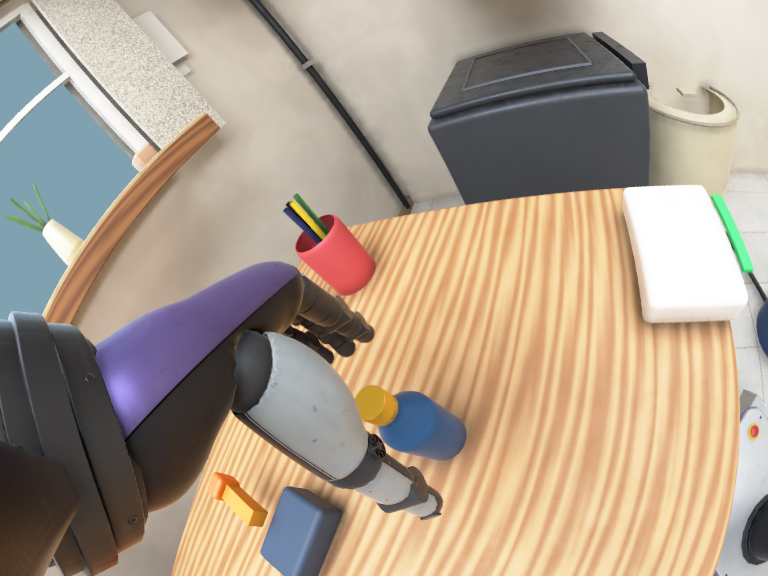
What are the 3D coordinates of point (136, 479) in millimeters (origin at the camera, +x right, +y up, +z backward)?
(-73, -57, -54)

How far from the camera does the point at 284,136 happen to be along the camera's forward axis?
4.077 ft

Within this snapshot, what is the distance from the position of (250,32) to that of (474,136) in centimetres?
125.6

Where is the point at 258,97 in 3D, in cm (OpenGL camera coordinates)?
(-58.0, 88.0, -110.5)

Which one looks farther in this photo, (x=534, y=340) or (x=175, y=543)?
(x=175, y=543)

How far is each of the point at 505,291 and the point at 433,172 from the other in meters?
1.592

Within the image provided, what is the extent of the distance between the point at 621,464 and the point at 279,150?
1.504 m

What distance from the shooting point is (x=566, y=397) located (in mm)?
300

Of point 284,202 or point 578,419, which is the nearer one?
point 578,419

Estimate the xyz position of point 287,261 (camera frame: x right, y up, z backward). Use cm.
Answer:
(-42.8, 11.8, -127.8)

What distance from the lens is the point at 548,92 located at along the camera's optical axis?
0.636m

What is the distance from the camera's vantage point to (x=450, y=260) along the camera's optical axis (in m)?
0.533

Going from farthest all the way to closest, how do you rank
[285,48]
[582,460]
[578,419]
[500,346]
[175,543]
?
[285,48], [175,543], [500,346], [578,419], [582,460]

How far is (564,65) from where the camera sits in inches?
24.63

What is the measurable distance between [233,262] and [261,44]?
1128 mm

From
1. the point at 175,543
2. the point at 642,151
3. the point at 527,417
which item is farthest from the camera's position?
the point at 175,543

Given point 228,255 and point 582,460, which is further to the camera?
point 228,255

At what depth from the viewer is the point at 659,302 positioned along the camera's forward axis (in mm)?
244

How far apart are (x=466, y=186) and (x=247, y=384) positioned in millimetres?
1053

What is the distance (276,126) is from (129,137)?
699mm

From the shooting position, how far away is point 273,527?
32.4cm

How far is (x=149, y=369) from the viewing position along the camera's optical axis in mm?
70

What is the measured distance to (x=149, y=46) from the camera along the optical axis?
58.4 cm
